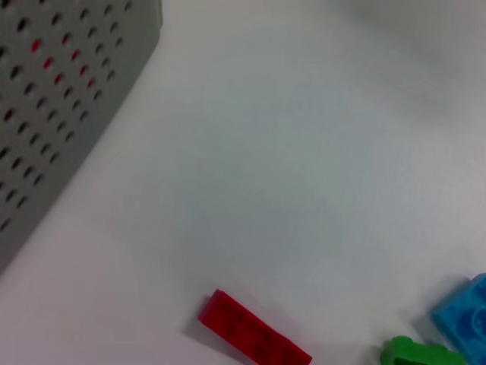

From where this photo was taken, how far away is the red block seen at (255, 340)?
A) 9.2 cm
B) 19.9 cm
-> B
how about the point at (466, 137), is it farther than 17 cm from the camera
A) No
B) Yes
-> B
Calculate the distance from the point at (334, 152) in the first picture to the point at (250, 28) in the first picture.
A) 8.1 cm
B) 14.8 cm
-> A
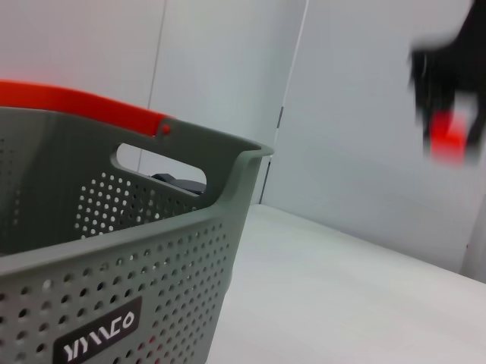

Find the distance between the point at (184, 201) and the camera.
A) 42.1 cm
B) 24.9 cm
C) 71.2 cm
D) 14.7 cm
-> A
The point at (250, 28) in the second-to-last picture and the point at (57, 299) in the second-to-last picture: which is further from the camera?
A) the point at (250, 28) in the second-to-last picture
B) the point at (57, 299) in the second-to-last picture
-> A
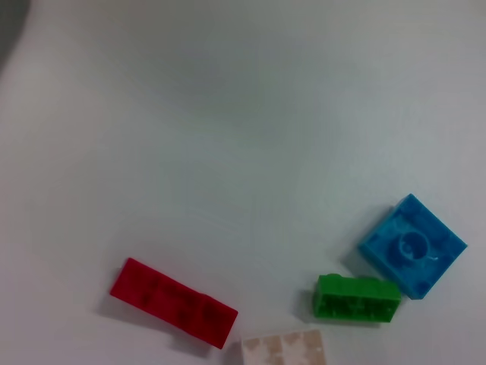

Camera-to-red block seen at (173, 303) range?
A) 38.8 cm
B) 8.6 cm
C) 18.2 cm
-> C
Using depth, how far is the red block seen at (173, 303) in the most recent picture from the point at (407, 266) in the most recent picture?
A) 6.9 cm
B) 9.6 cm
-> B
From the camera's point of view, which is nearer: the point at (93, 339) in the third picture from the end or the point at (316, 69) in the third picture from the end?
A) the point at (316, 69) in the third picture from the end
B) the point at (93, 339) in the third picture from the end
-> B
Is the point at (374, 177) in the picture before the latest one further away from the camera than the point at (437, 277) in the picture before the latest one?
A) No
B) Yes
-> B
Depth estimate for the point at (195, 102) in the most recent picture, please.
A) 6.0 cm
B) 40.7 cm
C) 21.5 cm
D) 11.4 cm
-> C
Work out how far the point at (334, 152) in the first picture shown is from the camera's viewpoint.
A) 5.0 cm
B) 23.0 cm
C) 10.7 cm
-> B
